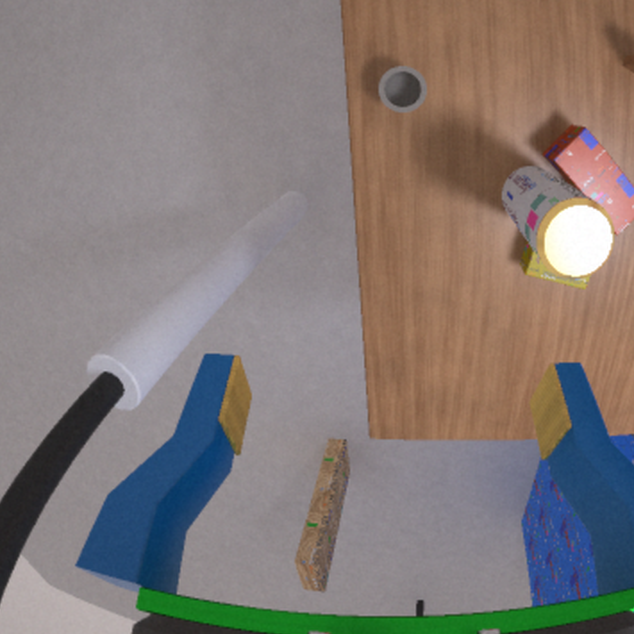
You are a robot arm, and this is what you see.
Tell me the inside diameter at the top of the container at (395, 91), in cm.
2.9
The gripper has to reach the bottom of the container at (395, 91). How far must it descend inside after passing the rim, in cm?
2.4
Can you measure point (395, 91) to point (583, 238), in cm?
19.7
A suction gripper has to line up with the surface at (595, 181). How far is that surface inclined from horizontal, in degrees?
0
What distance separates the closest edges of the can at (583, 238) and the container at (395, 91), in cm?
9.6
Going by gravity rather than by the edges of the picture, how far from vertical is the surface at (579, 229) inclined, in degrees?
90
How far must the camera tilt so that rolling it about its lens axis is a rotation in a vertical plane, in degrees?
59
